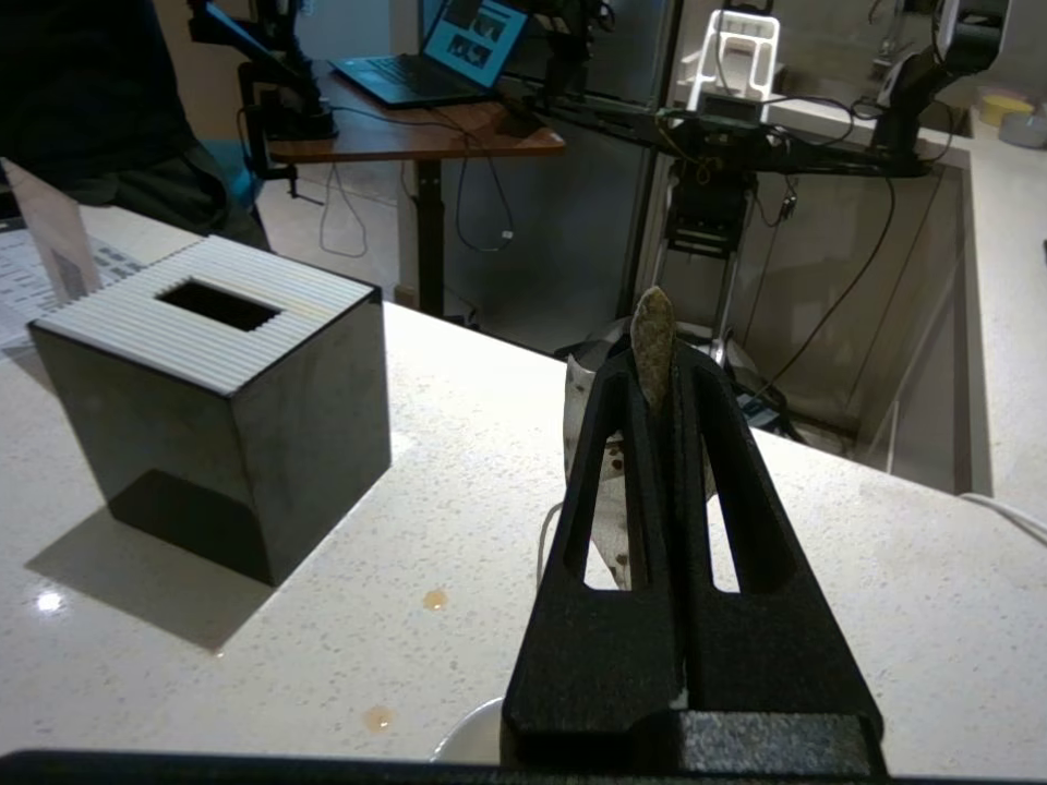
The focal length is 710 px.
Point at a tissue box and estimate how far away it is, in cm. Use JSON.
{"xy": [212, 361], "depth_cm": 37.0}
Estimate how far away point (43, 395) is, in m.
0.547
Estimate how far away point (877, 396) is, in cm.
163.3
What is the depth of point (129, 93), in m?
0.853
